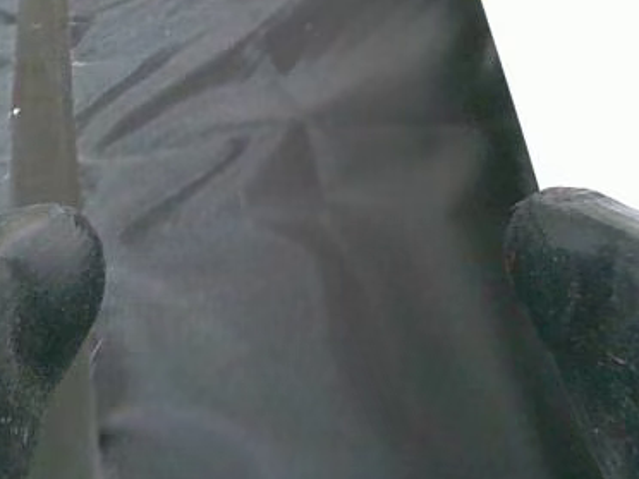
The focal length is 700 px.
Depth-wise, pixel (480, 91) or pixel (605, 287): which comes first? Pixel (605, 287)
the depth at pixel (359, 452)? [inches] 5.7 inches
distance camera the black cloth seen at (241, 117)
[inches] 8.4 inches
what is distance of pixel (591, 210) to the camera
[inches] 3.5 inches
Estimate how far from the lens pixel (186, 36) is. [inches] 9.5 inches
Looking at this photo, what's the depth of pixel (572, 261)? [inches] 3.5 inches
distance camera pixel (241, 356)
[inches] 6.2 inches
Taking depth into account, what's the distance between pixel (572, 261) and the black cloth seen at (241, 117)? [inches] 5.6 inches
